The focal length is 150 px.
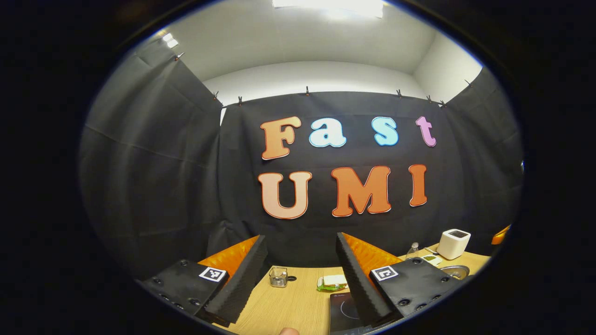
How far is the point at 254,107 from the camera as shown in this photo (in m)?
1.089

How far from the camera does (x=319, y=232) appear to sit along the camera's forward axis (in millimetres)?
761

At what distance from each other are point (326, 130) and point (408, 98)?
0.851 m

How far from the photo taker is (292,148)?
36.25 inches

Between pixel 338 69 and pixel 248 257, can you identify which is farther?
pixel 338 69

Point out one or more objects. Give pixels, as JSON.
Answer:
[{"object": "matte black plate", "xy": [412, 284]}, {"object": "small square black-and-white marker", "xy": [384, 273]}]

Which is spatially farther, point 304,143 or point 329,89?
point 329,89

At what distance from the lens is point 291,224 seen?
80.4 cm

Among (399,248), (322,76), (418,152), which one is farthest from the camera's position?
(322,76)

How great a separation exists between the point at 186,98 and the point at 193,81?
0.178 meters

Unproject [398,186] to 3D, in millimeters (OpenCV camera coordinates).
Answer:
(596, 115, 733)

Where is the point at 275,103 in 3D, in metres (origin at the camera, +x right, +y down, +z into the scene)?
(-0.173, -0.599, 1.062)

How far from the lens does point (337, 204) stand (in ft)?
2.555

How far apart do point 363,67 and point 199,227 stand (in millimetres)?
3051

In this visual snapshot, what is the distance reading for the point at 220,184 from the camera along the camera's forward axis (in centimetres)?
87.7

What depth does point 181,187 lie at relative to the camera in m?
0.550

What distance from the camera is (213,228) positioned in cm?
70.4

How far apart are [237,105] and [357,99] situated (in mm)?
988
